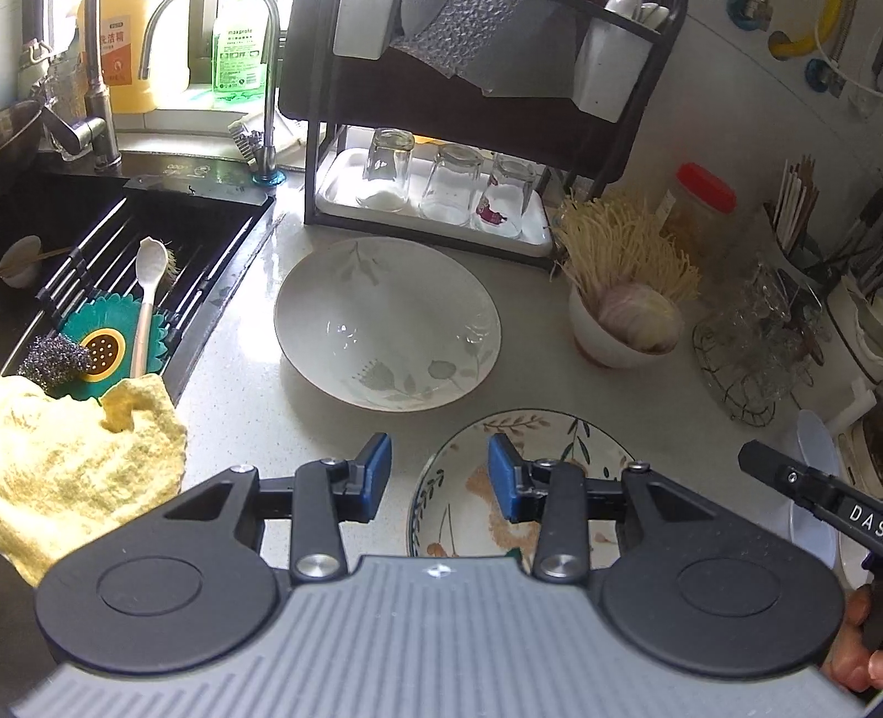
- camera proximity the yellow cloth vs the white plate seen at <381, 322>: The yellow cloth.
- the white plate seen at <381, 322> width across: 18.2 cm.
